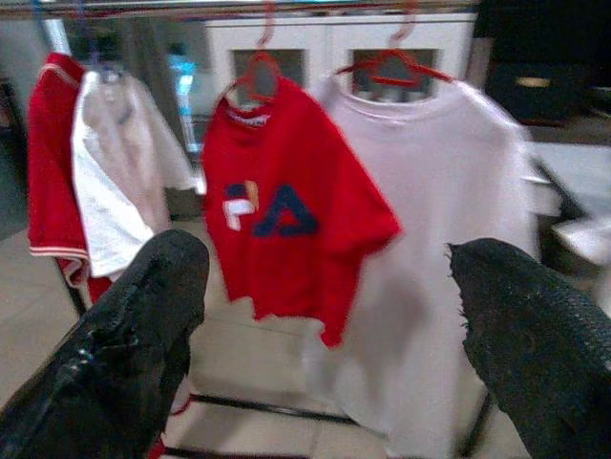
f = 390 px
Find which of the spot at (115, 352) and the spot at (349, 140) lies farther from the camera. The spot at (349, 140).
Is the spot at (99, 273) nearer to the camera than the spot at (197, 259), or the other way round? The spot at (197, 259).
I'm trying to figure out if the spot at (550, 408) or the spot at (390, 436) is closer to the camera. Which? The spot at (550, 408).
